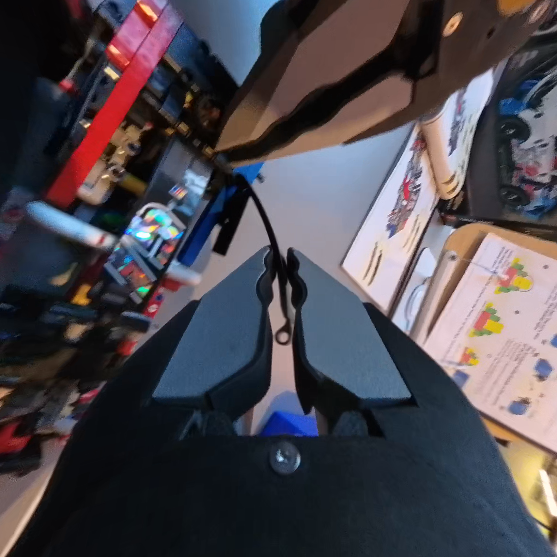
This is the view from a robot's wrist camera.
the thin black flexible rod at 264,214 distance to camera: 15.3 centimeters
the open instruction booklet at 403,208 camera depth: 42.6 centimeters
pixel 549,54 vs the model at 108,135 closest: the model at 108,135
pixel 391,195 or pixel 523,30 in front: pixel 523,30
